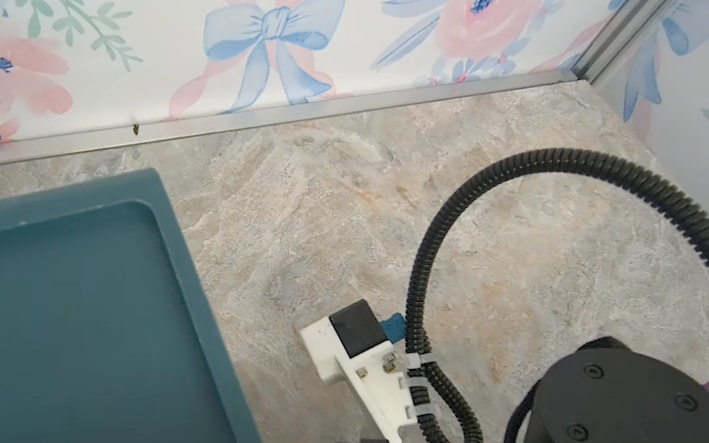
From the camera's viewpoint, the farther of the surface at [619, 148] and the surface at [299, 144] is the surface at [619, 148].
The surface at [281, 178] appears at a camera distance of 17.6 inches.
The depth of the surface at [649, 348] is 19.3 inches.
The surface at [362, 10] lies at roughly 19.5 inches from the camera.
